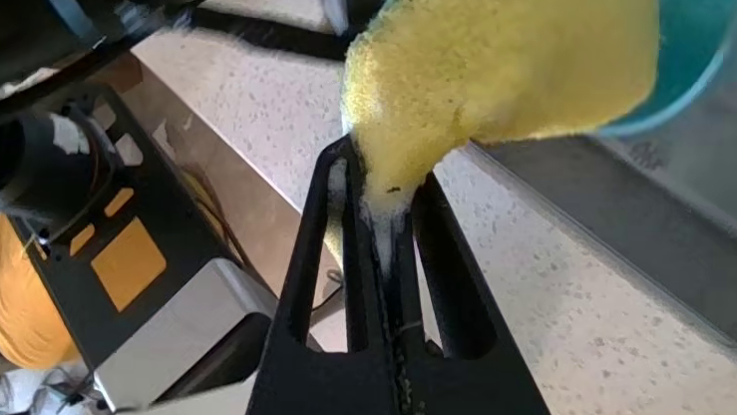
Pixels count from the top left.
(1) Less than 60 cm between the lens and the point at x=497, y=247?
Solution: Yes.
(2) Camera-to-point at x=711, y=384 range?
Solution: Depth: 30.5 cm.
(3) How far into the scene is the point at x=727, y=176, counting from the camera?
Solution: Approximately 47.4 cm.
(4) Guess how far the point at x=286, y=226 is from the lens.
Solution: 156.4 cm or so.
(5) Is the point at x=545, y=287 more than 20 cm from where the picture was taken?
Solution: Yes.
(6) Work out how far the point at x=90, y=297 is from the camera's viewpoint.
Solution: Depth: 50.7 cm.
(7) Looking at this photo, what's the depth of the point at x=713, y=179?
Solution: Somewhere near 47.9 cm.
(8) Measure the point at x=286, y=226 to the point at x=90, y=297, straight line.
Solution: It comes to 105.8 cm.
